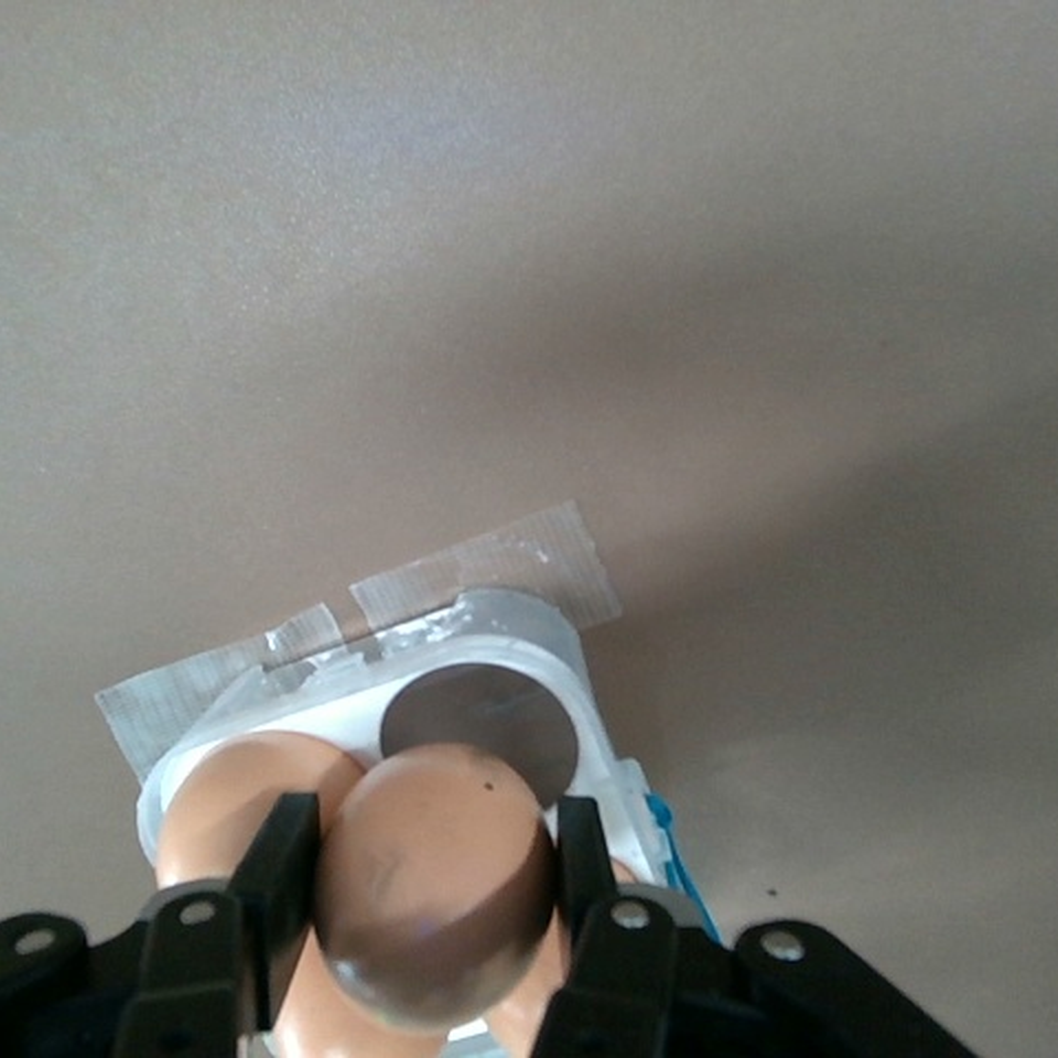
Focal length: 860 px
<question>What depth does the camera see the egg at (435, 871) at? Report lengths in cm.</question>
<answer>13.5 cm</answer>
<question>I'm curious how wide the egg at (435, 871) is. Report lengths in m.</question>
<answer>0.039 m</answer>
